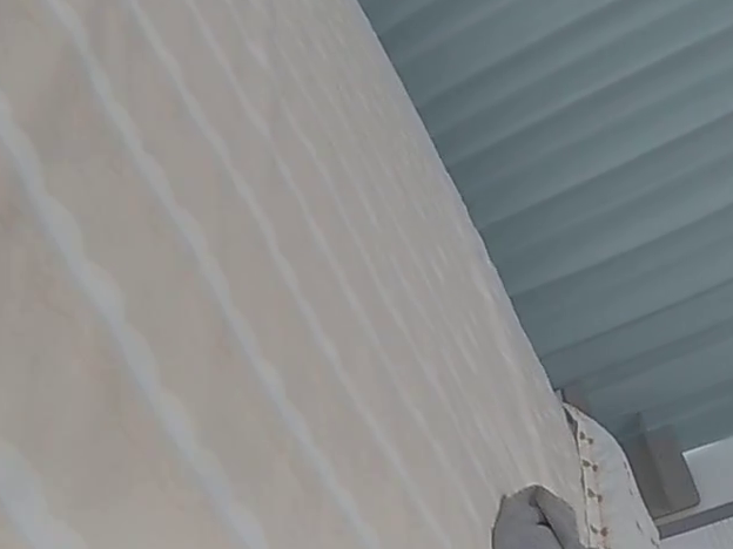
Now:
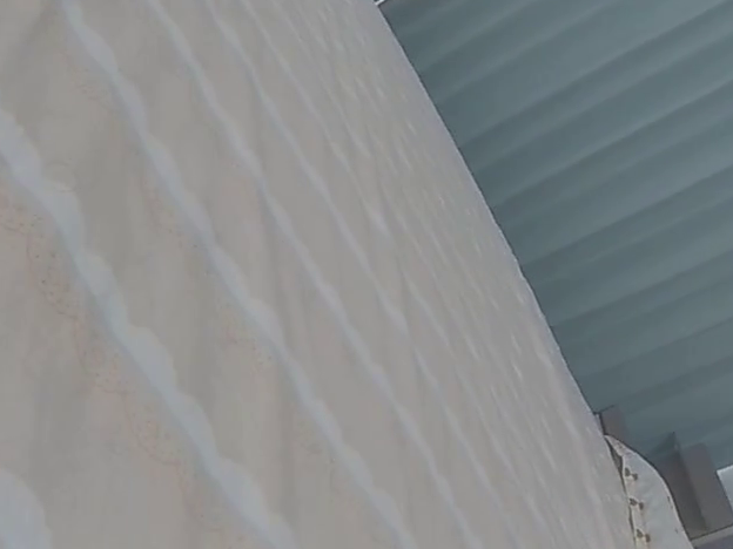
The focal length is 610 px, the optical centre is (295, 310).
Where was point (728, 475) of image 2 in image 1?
[695, 457]
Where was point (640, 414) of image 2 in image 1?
[604, 392]
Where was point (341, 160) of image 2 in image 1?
out of view
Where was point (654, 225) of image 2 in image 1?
[617, 192]
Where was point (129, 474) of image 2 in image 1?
out of view
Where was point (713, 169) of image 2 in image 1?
[676, 136]
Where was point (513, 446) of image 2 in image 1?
[414, 314]
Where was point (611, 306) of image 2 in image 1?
[573, 275]
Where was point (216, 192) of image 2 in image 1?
out of view
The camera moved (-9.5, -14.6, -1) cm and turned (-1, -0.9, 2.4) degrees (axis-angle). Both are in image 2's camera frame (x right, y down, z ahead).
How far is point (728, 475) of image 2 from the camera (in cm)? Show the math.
Same point in image 1: (695, 457)
Lens distortion: too large to triangulate
Depth ≈ 163.9 cm
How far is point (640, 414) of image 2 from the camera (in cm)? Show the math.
Same point in image 1: (604, 392)
Lens distortion: too large to triangulate
Depth ≈ 170.8 cm
